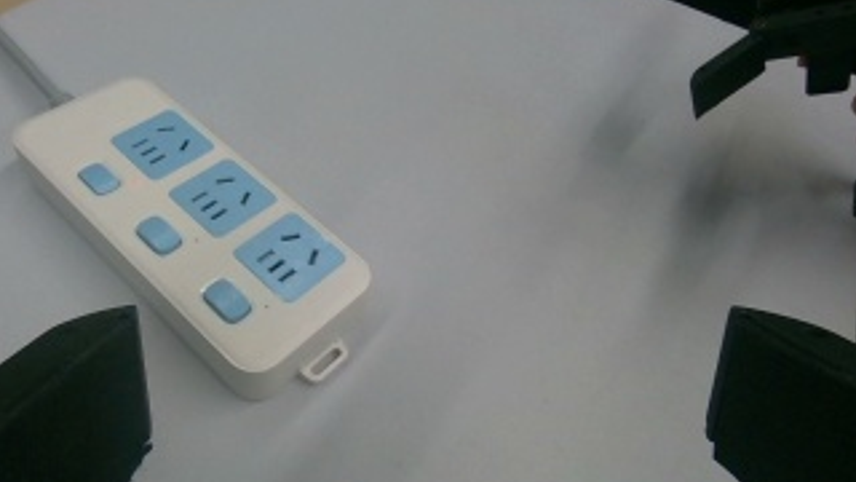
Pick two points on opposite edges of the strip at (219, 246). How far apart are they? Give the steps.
Physical span ≈ 17.4 cm
Edge pixels: (73, 100), (338, 365)
Span in pixels = √((338 - 73)² + (365 - 100)²) = 375 px
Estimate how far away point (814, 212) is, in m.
0.347
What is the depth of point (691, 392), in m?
0.264
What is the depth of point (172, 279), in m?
0.224
